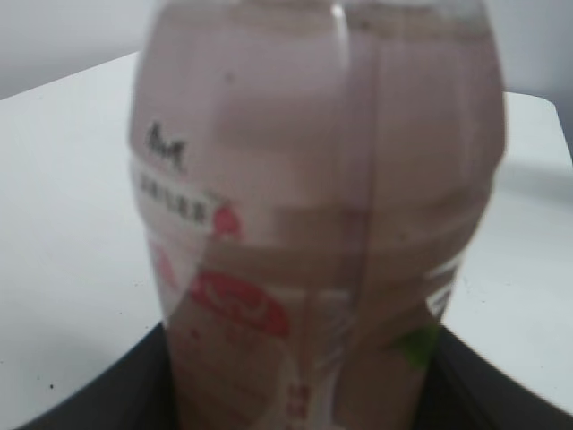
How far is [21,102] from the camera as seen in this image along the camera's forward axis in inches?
14.58

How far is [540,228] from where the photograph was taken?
0.272 meters

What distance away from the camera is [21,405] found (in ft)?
0.563

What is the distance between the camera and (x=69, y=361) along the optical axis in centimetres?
18.9

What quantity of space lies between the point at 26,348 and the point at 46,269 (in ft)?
0.160

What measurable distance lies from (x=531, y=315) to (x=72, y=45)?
19.03 inches

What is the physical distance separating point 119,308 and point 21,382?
0.049 m

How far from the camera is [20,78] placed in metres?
0.455

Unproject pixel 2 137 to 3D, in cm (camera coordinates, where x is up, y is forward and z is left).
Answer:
(4.8, 32.5, 21.0)

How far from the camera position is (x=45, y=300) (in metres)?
0.214

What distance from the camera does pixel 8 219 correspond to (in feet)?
0.845

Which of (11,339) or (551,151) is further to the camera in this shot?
(551,151)

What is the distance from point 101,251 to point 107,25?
33.2cm

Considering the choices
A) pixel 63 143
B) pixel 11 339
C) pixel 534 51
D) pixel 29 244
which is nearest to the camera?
pixel 11 339

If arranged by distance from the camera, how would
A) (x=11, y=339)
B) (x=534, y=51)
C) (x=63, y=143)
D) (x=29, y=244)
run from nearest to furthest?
(x=11, y=339) < (x=29, y=244) < (x=63, y=143) < (x=534, y=51)

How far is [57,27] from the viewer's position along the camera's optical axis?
45.6cm

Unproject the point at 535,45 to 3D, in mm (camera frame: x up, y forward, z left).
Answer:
(141, 397, -221)

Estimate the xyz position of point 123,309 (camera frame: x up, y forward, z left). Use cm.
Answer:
(-5.2, 21.4, 8.0)

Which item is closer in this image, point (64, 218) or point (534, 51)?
point (64, 218)

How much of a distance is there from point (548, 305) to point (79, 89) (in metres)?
0.399

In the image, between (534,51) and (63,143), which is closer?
(63,143)

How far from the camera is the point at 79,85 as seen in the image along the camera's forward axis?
0.408 metres

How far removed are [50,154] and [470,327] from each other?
0.954 feet
